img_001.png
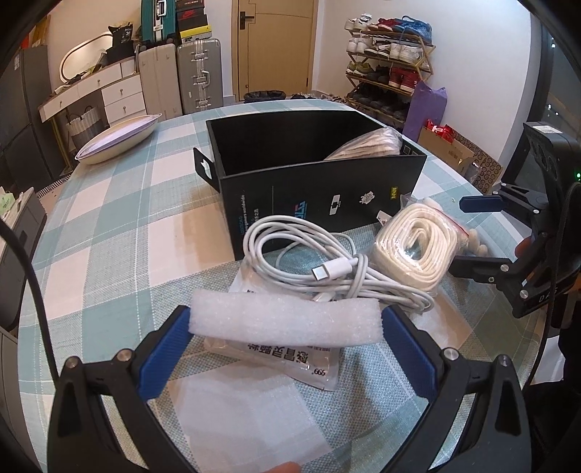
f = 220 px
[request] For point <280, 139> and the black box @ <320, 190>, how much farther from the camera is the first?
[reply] Approximately 0.080 meters
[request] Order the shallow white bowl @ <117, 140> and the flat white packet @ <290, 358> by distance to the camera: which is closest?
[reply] The flat white packet
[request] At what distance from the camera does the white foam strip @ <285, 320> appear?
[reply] Approximately 0.102 meters
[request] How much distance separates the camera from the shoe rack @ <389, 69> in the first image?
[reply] Approximately 1.150 meters
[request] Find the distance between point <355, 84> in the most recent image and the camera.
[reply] Approximately 1.564 meters
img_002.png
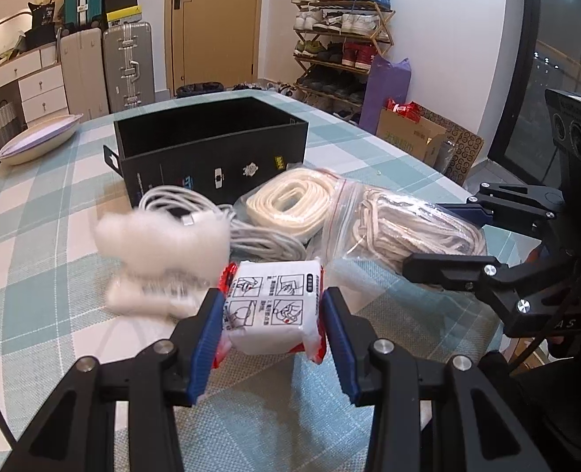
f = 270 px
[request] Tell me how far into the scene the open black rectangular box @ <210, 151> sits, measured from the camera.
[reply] Approximately 0.205 meters
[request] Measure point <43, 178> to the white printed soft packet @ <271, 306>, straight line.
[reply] Approximately 0.396 meters
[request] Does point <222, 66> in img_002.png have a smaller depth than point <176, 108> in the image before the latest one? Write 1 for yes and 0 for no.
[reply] 0
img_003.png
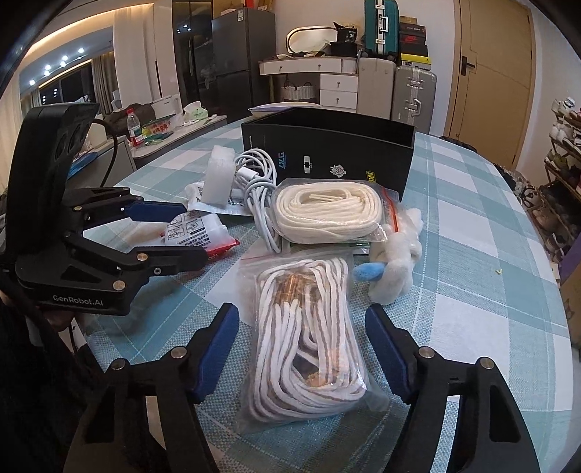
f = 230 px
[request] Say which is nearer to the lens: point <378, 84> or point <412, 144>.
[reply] Point <412, 144>
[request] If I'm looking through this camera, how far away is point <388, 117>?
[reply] Approximately 1.610 meters
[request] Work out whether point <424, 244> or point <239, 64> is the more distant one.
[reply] Point <239, 64>
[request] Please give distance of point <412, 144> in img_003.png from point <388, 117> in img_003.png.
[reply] Approximately 1.878 meters
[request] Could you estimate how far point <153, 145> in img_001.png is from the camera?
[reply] Approximately 0.323 meters
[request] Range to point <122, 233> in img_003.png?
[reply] Approximately 0.214 meters
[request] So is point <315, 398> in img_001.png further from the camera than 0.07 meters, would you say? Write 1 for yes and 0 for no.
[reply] 1
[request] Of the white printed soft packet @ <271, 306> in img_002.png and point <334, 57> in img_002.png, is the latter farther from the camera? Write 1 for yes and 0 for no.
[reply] 1
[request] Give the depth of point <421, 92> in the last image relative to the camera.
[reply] Approximately 1.308 meters
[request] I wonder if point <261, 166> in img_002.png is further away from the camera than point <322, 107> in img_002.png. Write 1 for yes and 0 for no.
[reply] 0
